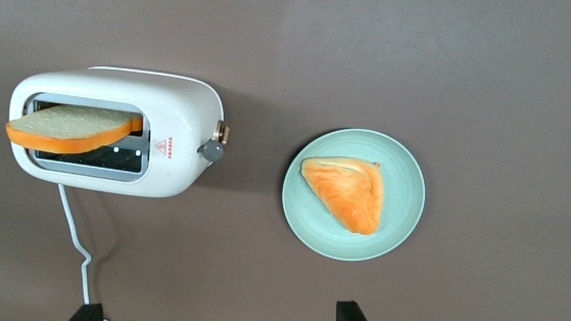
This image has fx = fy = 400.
* **forward end effector travel left to the toaster:** 28 cm
* **the toaster lateral displacement from the gripper axis:** left 9 cm
* **the toaster height off gripper centerline, wrist view:** up 2 cm
